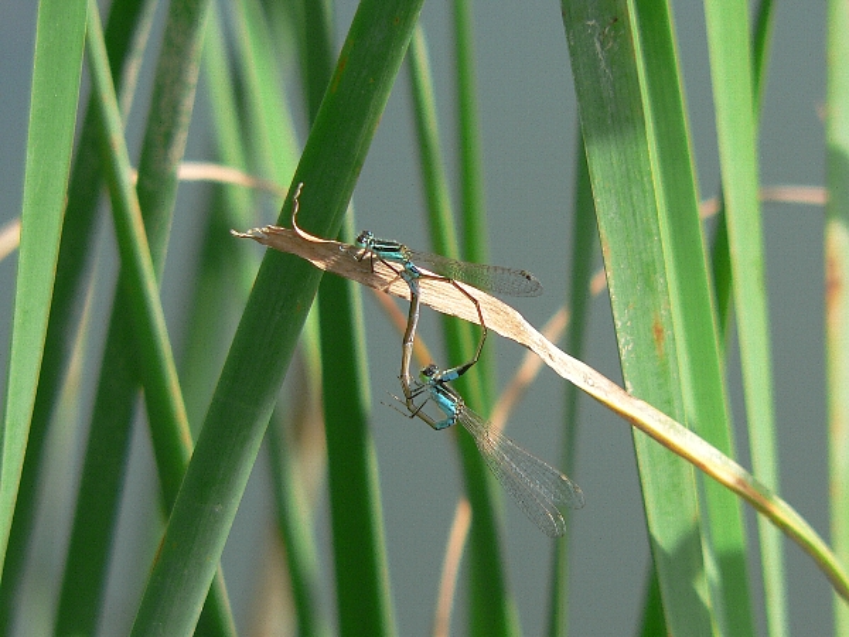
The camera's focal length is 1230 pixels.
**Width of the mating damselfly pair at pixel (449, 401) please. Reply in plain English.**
Close to 0.8 inches.

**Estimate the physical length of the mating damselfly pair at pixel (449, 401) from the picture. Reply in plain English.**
About 1.7 inches.

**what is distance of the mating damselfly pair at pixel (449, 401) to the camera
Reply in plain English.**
6.1 inches, roughly.

